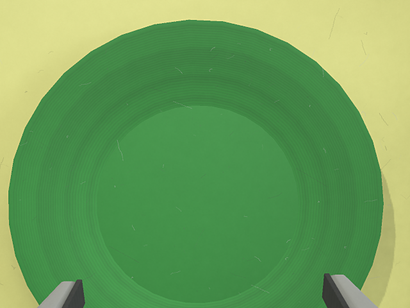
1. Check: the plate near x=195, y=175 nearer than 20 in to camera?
yep
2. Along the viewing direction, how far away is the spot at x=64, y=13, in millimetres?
approximately 253 mm
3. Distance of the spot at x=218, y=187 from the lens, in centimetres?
approximately 26.6 cm
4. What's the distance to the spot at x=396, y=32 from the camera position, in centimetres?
approximately 26.2 cm
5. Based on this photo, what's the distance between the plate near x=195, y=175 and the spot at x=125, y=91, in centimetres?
approximately 8.0 cm
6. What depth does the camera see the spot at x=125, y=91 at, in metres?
approximately 0.249 m
